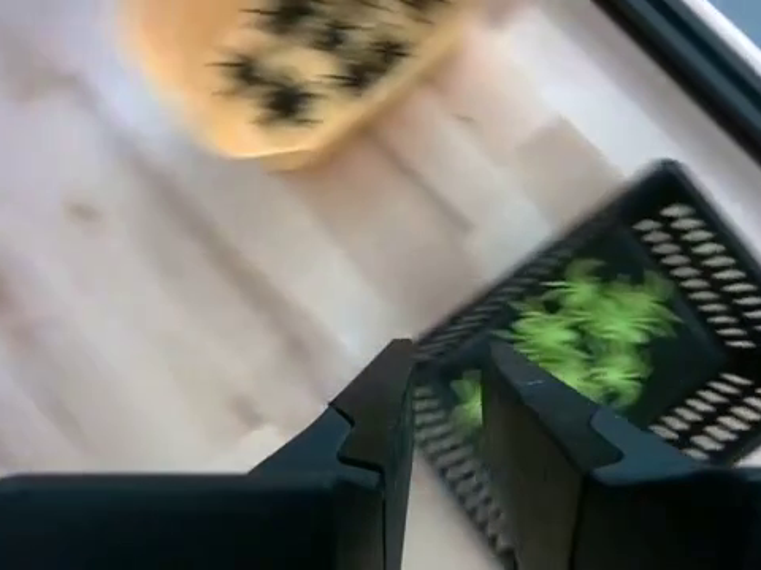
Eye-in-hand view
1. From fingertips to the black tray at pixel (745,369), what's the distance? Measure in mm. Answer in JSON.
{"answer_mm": 190}
